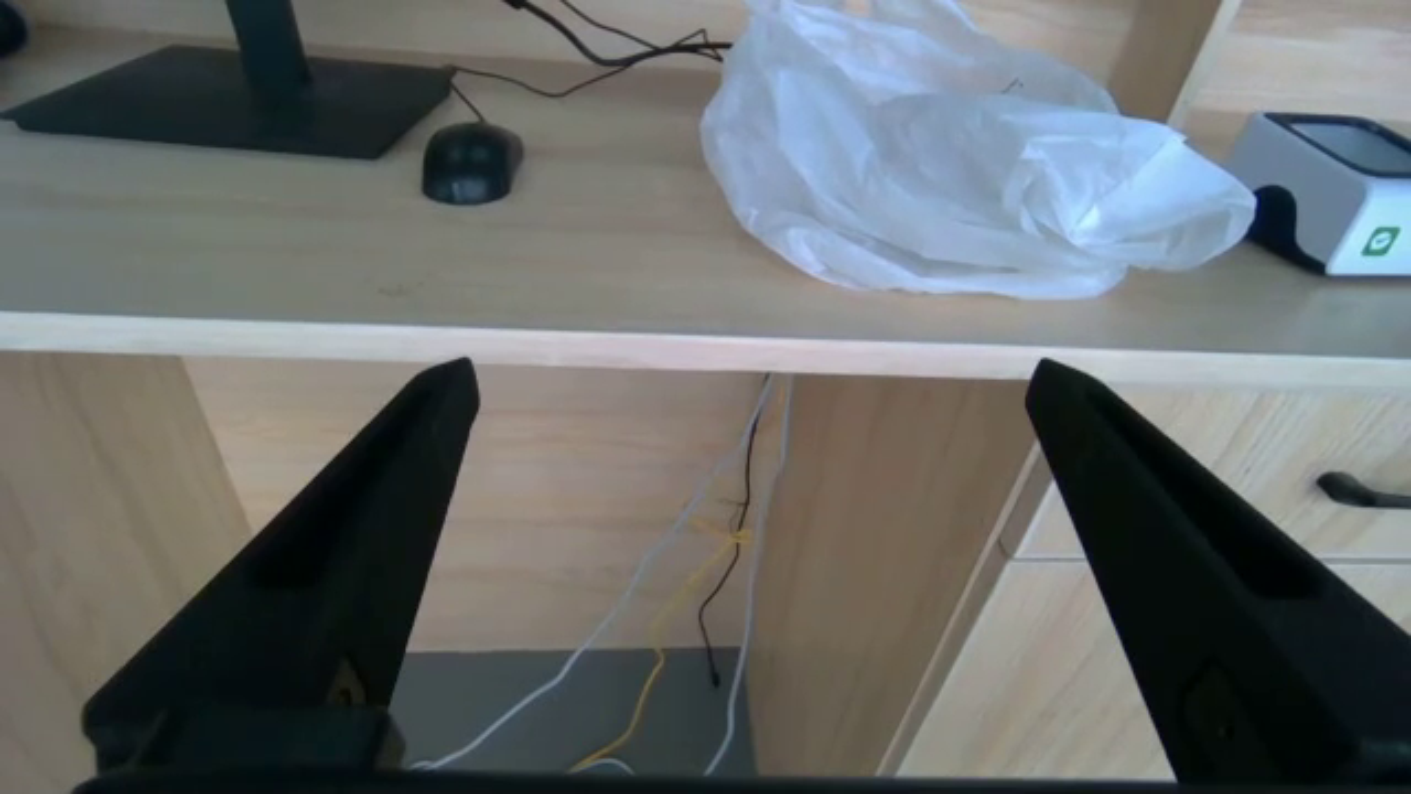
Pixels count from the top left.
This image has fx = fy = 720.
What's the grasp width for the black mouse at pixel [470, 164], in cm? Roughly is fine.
5cm
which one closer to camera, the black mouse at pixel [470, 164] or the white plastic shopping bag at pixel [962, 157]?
the white plastic shopping bag
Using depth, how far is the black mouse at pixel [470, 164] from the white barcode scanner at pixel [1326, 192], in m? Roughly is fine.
0.51m
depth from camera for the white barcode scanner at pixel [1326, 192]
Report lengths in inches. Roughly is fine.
17in
